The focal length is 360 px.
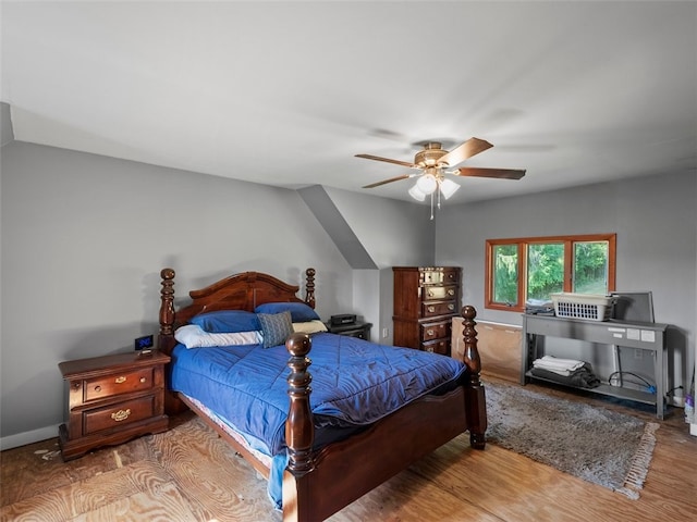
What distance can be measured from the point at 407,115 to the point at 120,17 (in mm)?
1490

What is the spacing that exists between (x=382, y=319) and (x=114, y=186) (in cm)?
335

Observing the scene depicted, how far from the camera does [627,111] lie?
2.11 m

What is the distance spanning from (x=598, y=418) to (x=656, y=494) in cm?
112

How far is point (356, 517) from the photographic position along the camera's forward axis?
200cm

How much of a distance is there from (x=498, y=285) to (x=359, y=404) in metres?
3.62

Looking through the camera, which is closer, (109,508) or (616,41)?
(616,41)

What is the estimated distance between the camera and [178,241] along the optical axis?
138 inches

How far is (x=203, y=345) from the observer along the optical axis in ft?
10.1

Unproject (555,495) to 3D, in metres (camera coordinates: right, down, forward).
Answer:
(1.26, 1.43, 2.16)

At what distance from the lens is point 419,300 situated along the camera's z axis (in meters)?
4.68

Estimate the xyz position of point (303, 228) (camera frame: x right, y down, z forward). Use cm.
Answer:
(-58, -41, 454)

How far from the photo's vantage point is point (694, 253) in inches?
136

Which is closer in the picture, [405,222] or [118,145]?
[118,145]

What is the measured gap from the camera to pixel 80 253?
2.97 m

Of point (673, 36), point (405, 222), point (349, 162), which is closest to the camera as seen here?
point (673, 36)

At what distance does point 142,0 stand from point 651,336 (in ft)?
14.5

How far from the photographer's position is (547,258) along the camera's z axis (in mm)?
4508

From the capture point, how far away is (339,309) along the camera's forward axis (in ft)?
16.1

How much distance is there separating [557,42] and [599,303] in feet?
10.2

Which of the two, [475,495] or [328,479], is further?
[475,495]

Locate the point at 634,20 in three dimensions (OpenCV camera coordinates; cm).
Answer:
(107, -90, 133)

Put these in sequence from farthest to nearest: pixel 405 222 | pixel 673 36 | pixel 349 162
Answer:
1. pixel 405 222
2. pixel 349 162
3. pixel 673 36
